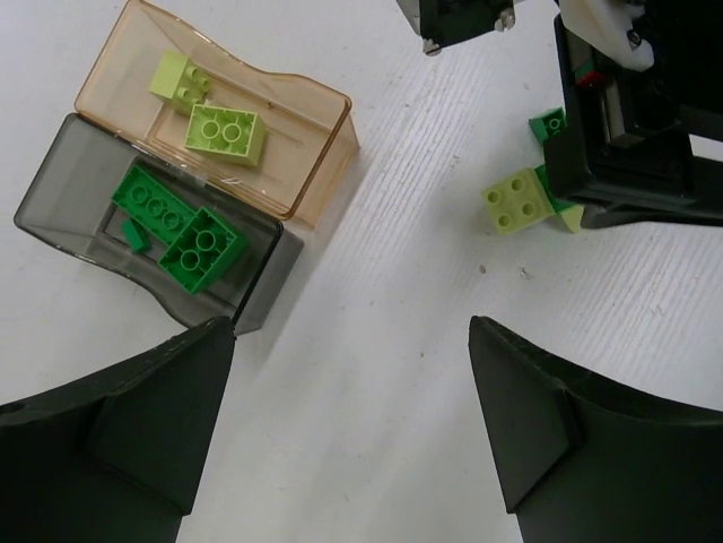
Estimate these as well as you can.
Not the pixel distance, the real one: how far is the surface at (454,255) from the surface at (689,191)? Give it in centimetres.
16.5cm
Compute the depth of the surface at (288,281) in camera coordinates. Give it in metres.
0.314m
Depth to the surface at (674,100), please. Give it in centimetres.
12.3cm
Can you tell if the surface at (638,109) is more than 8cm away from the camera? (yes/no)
yes
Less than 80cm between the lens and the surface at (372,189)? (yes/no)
yes
